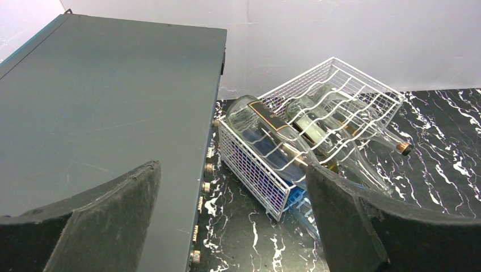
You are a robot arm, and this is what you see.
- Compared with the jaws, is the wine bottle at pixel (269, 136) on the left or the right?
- Right.
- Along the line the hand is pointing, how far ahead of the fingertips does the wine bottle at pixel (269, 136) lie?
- 20.9 centimeters.
